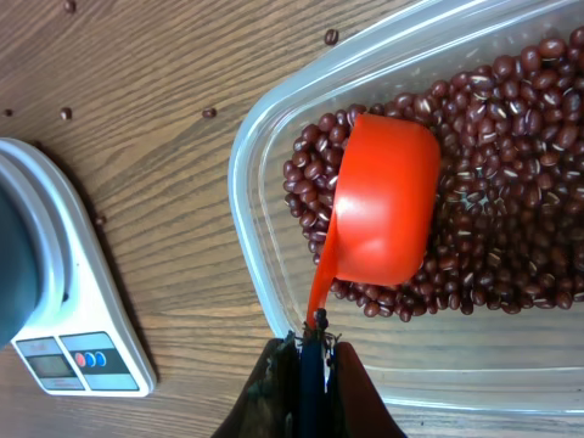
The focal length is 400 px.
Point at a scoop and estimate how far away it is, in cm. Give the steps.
Location: (372, 253)
Endpoints: (331, 217), (426, 240)
Size in pixels = √((426 - 331)² + (240 - 217)²) = 98 px
Real size ≈ 3.4 cm
Distance from the camera = focal length × real size / size in pixels = 400 × 3.4 / 98 = 13.9 cm
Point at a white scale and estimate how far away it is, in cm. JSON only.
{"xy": [76, 342], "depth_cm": 31.0}
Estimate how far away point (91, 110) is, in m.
0.266
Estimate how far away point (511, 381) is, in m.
0.190
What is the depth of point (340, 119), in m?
0.143
